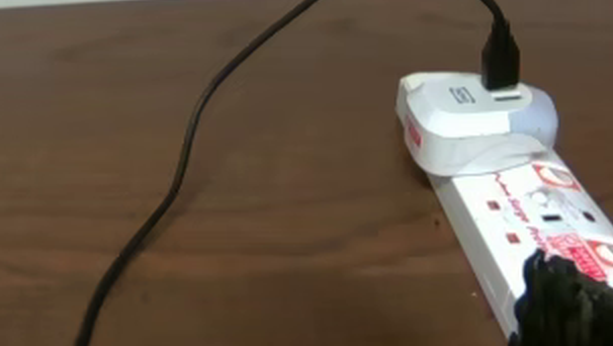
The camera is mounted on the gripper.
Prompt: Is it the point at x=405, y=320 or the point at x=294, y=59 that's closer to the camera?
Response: It's the point at x=405, y=320.

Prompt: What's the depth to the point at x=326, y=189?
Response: I'd estimate 0.380m.

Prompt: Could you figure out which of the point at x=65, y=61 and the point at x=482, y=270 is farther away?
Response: The point at x=65, y=61 is the more distant one.

